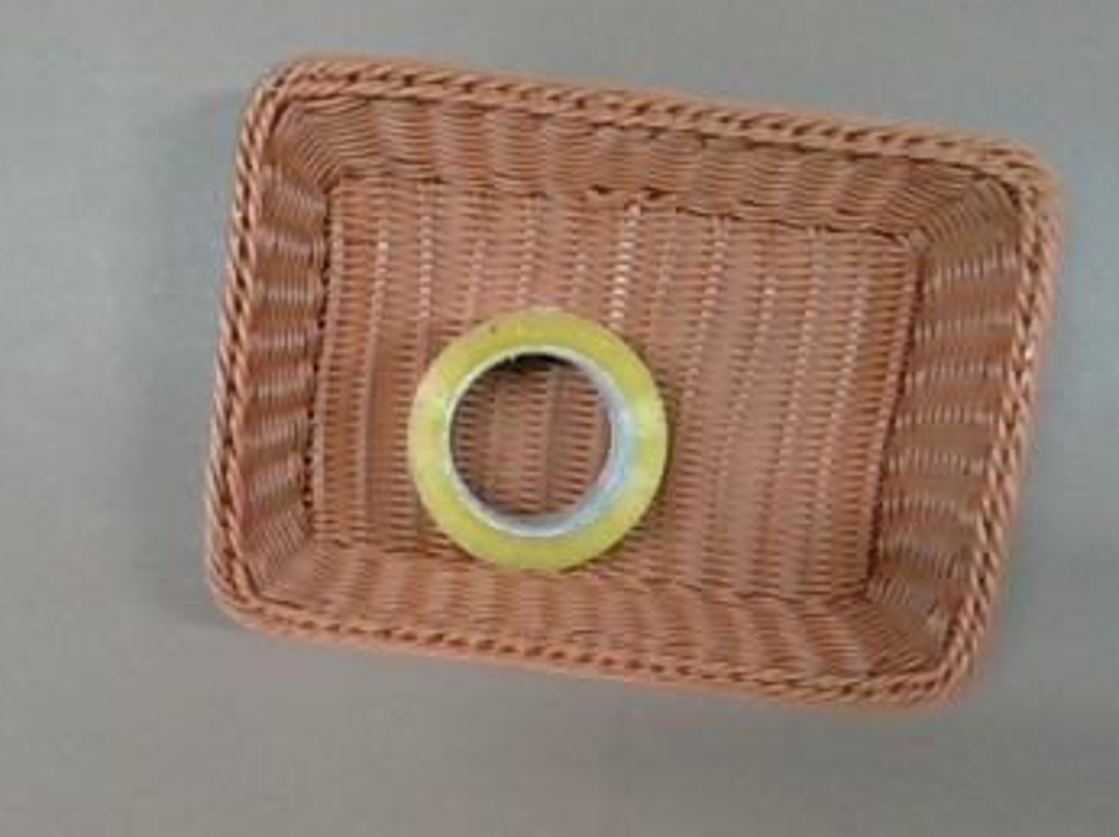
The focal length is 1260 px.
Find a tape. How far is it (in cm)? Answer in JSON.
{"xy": [564, 538], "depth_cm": 57.7}
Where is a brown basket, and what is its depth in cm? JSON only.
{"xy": [823, 279], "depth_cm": 58.2}
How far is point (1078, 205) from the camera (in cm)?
57.5
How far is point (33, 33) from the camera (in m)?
0.575
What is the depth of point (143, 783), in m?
0.635
